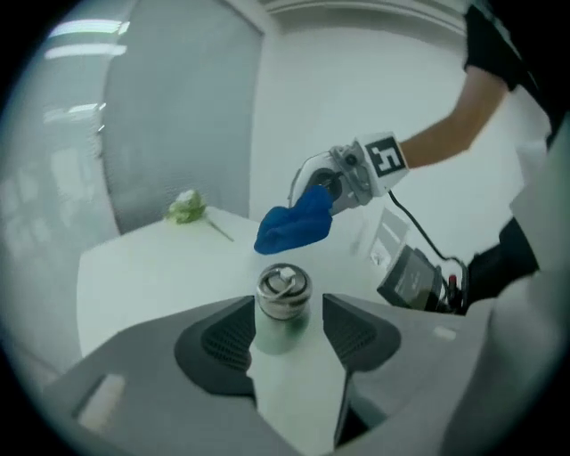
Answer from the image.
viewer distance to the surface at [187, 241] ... 33.8 cm
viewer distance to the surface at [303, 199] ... 17.4 cm
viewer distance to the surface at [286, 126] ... 90.5 cm
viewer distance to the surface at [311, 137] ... 87.0 cm
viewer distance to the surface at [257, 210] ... 123.1 cm
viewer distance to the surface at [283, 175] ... 103.0 cm
